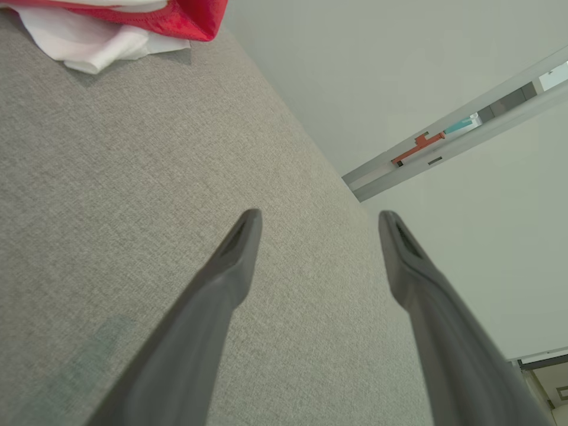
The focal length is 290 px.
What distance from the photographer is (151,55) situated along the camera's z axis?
0.243 m

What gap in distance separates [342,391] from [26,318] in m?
0.220

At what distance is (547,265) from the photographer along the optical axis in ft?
2.521

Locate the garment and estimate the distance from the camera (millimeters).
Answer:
(180,15), 236 millimeters

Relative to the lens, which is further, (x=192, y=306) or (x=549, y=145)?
(x=549, y=145)

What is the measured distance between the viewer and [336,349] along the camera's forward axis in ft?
0.832

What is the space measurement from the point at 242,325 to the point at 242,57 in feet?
1.109

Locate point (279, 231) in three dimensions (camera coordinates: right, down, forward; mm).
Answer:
(-3, 17, 264)

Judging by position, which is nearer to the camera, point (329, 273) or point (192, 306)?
point (192, 306)

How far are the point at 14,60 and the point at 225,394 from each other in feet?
0.734

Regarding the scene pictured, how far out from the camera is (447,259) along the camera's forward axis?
845mm

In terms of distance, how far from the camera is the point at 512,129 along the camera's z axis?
60.4 cm

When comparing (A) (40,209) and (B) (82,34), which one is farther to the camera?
(B) (82,34)

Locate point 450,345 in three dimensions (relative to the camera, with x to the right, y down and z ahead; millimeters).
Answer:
(35, 28, 58)

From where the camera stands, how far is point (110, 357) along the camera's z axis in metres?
0.145

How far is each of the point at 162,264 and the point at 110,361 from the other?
54 mm

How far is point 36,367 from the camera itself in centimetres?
12.7

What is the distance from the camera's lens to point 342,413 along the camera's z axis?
9.08 inches
